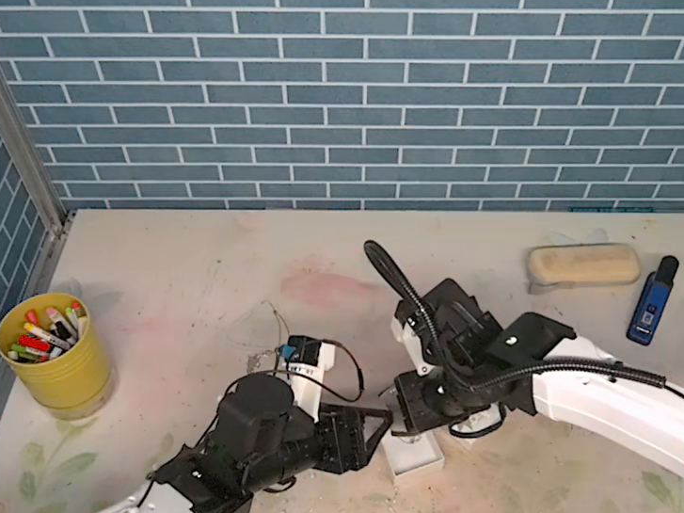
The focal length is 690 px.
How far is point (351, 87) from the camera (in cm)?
106.9
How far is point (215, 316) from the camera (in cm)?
109.3
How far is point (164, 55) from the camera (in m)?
1.027
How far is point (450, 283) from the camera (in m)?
0.672
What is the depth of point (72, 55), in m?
1.025
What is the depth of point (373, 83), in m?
1.065
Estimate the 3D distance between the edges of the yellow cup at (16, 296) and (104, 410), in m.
0.193
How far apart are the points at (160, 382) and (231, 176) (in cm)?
39.4
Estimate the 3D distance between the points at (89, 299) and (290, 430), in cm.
54.4
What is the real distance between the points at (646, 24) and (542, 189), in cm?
33.5
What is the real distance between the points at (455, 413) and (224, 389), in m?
0.405
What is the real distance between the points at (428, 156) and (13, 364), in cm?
70.8
